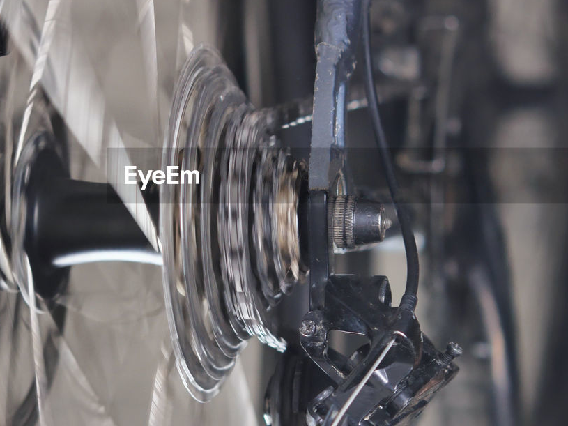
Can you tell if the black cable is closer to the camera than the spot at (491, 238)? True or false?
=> true
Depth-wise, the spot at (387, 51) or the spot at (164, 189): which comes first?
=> the spot at (164, 189)
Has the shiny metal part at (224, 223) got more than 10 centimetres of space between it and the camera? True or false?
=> true
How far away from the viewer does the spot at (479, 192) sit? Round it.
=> 61 centimetres
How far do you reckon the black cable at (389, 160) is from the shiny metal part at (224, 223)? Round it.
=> 7 centimetres
